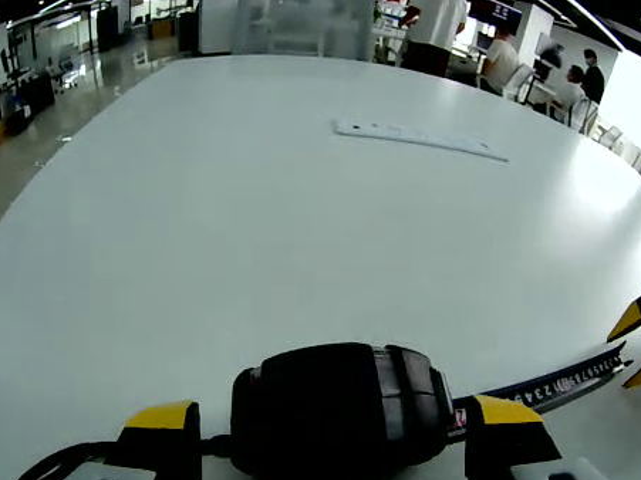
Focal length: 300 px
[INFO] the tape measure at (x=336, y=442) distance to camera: 0.06m
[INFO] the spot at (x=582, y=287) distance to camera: 0.23m
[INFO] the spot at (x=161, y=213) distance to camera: 0.24m
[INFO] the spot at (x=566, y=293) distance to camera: 0.22m
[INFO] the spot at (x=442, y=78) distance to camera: 0.84m
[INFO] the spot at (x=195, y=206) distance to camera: 0.25m
